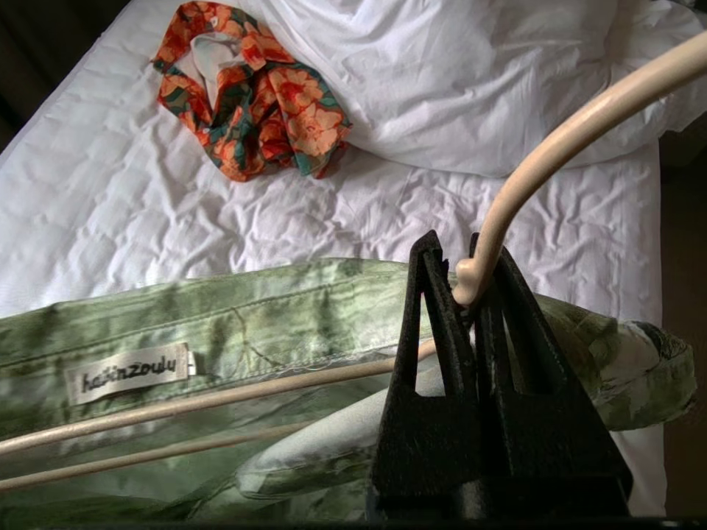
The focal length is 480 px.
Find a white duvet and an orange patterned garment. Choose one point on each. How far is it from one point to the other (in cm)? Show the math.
White duvet: pixel (104, 212), depth ≈ 77.1 cm
Orange patterned garment: pixel (261, 112), depth ≈ 78.1 cm
Gap across the image ≈ 30.5 cm
Depth gap = 78.1 - 77.1 = 1.0 cm
Straight-line distance = √(gap across the image² + depth gap²) = √(30.5² + 1.0²) = 30.5 cm
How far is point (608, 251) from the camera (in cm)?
83.7
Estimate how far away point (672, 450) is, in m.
1.320
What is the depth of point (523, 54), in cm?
76.5
